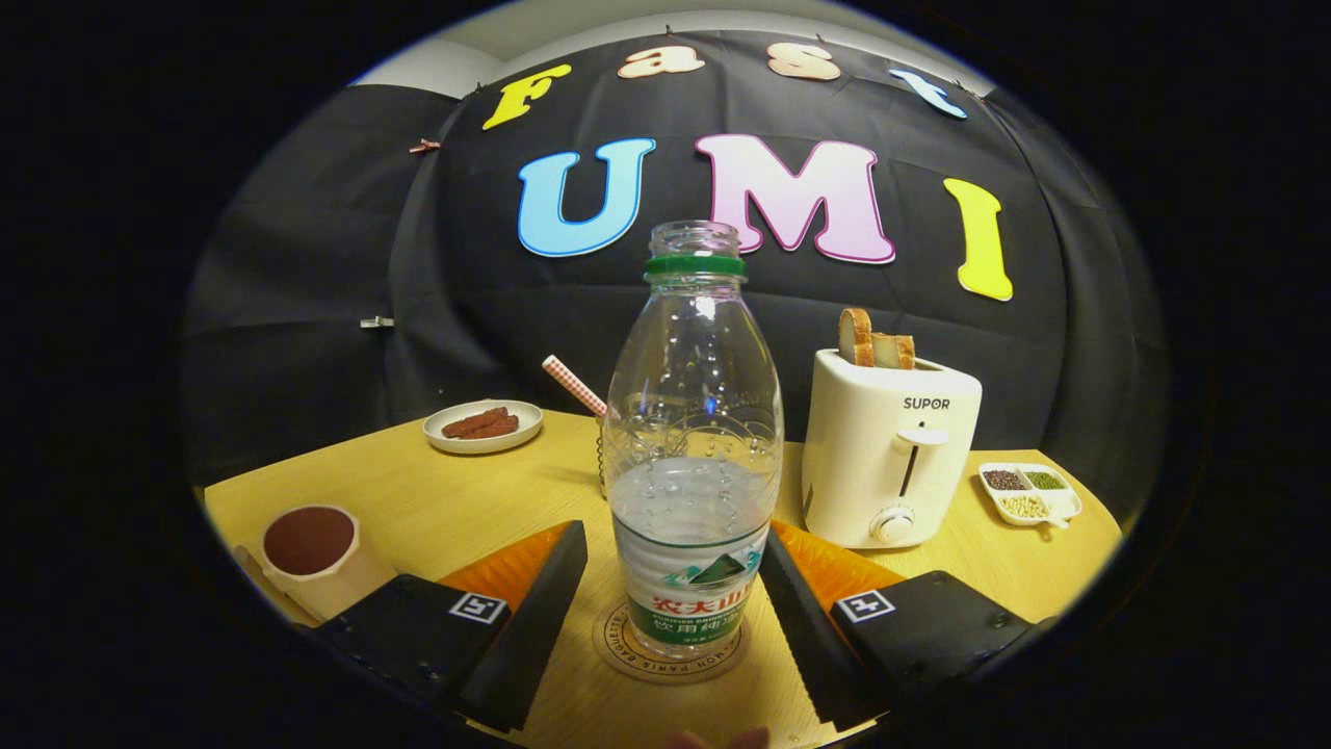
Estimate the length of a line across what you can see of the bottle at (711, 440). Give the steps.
Actual span ≈ 5.6 cm
Opposite edges: (601, 431), (782, 446)
Span in pixels = √((782 − 601)² + (446 − 431)²) = 182 px
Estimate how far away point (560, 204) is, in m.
0.591
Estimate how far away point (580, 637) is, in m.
0.142
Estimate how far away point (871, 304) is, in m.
0.488
